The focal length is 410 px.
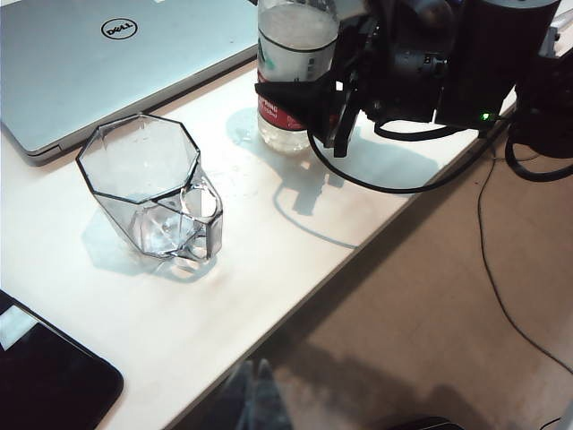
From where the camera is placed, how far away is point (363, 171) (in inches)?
17.05

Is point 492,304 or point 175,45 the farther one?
point 492,304

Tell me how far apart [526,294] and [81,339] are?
4.162 ft

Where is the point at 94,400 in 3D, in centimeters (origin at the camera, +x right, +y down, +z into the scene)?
(-13.9, 12.9, 28.4)

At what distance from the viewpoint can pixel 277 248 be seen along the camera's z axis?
37.3 cm

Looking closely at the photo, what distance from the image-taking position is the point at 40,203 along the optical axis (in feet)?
1.212

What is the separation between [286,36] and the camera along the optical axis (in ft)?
1.077

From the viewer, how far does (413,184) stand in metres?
0.431

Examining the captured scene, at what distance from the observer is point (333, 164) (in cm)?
43.4

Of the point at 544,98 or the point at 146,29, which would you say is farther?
the point at 146,29

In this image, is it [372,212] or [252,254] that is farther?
[372,212]

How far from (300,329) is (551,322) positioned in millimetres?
742

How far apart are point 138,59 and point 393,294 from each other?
37.57 inches

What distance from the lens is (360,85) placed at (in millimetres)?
330

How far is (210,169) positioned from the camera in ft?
1.352

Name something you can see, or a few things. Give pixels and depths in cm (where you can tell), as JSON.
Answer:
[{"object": "silver closed laptop", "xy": [108, 63], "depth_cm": 44.5}, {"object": "bottle", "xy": [291, 54], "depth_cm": 33.6}, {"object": "mug", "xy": [153, 188]}]

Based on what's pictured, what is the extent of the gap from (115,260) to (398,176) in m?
0.290

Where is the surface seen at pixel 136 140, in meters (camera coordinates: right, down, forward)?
(-0.122, -0.059, 0.315)
